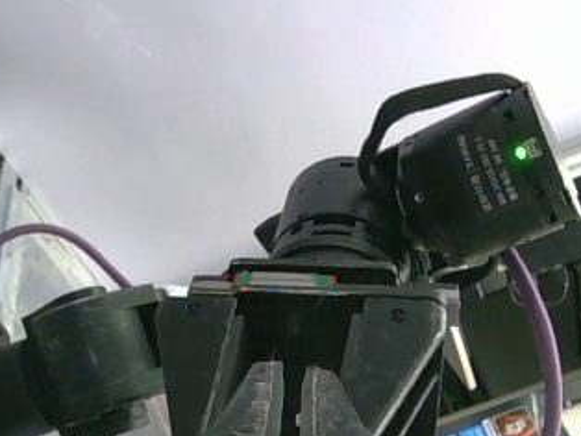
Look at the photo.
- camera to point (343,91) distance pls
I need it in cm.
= 74.4
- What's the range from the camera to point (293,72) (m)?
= 0.721
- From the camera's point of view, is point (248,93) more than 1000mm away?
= no
